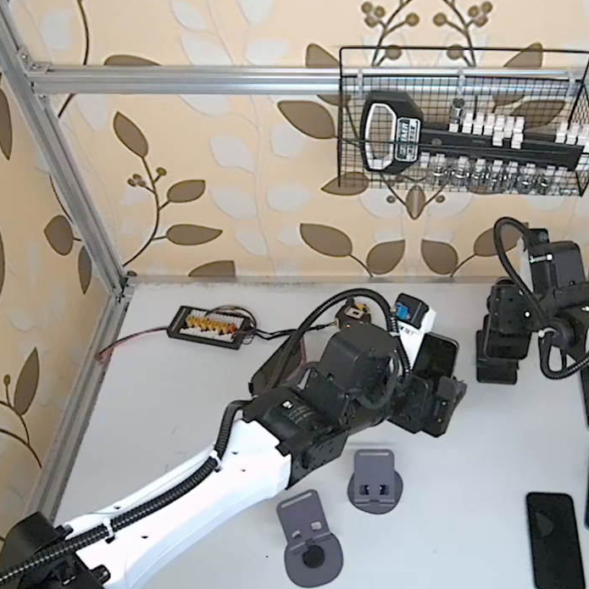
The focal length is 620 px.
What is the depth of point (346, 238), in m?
1.194
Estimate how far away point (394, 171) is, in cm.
90.7
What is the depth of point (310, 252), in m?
1.216
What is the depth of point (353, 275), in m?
1.260
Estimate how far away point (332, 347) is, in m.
0.590
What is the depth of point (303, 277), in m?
1.257
